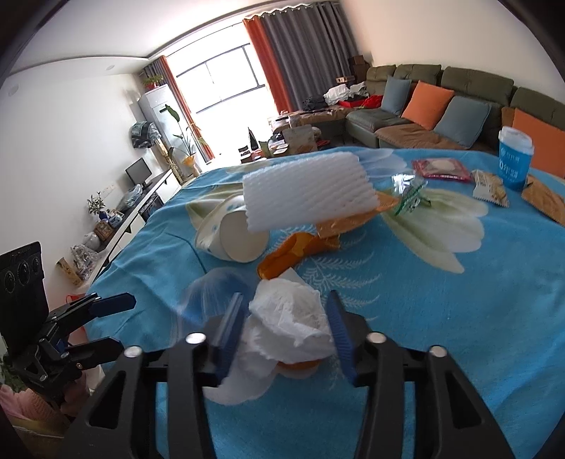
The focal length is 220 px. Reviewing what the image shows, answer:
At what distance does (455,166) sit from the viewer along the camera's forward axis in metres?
0.21

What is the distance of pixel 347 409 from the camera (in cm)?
9.5

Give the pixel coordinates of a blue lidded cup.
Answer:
(514, 157)

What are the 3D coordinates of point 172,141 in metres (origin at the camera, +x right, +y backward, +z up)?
(-1.705, -2.686, 1.557)

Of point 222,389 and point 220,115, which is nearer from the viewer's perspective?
point 222,389

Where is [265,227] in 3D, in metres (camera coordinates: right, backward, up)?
(-0.015, -0.173, 0.013)

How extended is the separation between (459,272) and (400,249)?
2.16 inches

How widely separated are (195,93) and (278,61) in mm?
1504

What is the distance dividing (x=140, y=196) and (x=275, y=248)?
251.8 cm

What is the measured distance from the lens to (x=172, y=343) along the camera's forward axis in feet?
0.53

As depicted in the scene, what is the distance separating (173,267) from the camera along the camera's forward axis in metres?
0.25

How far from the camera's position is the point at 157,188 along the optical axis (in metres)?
2.19

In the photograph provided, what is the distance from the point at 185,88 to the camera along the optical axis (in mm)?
2697

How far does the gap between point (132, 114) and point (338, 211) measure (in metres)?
3.62

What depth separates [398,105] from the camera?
1.43 metres

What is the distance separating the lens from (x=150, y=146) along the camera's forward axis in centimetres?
250.1

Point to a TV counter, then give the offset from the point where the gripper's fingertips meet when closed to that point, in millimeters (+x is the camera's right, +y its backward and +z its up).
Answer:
(141, 201), offset (-1508, -1760, 485)

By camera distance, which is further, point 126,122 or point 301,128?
point 126,122

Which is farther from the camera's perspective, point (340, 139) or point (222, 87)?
point (222, 87)

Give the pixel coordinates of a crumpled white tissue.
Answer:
[290, 318]
